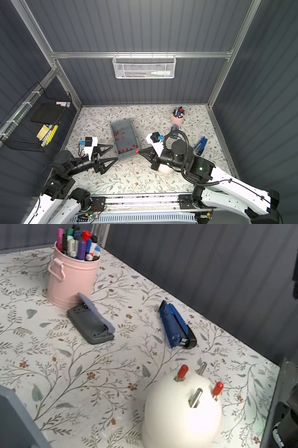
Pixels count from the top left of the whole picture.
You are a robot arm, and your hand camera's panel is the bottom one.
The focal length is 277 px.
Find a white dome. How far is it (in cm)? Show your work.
Position in the image: (181, 425)
Opposite edges: (144, 412), (221, 421)
Span in the image = sqrt((221 - 144)**2 + (421 - 412)**2) = 78 px
Physical span ~ 11.3 cm
Distance = focal length * physical span / span in the image = 277 * 11.3 / 78 = 40.1 cm
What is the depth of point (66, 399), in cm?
43.7
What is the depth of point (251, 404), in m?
0.603
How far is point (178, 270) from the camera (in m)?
0.899
